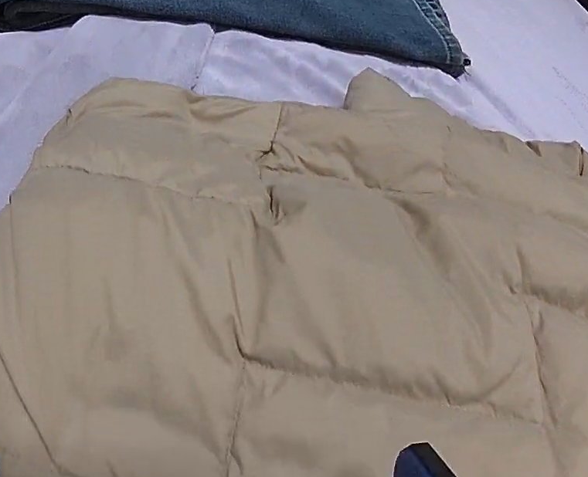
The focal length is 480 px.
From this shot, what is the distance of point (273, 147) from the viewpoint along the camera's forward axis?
0.24 meters

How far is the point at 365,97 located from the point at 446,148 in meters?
0.06

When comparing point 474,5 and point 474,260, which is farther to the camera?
point 474,5

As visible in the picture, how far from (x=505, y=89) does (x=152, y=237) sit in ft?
1.47

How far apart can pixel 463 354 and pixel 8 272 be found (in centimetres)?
17.6

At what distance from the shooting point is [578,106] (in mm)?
557

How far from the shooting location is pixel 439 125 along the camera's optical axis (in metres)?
0.28

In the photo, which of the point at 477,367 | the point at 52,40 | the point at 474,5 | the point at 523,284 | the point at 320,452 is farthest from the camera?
the point at 474,5

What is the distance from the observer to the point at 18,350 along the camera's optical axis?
0.14 metres

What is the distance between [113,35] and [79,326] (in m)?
0.24

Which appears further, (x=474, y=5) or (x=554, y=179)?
(x=474, y=5)

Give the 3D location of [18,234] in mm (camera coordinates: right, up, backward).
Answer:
(-108, 4, -165)

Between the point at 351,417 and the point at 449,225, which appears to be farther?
the point at 449,225

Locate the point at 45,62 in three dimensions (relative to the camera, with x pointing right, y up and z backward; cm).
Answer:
(-15.5, 12.2, -26.7)

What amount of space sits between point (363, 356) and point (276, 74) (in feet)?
0.80

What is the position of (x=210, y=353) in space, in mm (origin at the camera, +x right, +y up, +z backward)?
(-28, -39, -159)

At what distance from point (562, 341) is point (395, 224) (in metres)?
0.09

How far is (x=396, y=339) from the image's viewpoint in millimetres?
165

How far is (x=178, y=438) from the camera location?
0.14 meters

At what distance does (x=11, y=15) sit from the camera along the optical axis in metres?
0.29

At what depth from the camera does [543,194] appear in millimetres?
282

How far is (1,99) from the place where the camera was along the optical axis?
0.786 feet

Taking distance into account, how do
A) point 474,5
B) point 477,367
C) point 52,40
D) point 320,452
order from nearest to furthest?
point 320,452, point 477,367, point 52,40, point 474,5
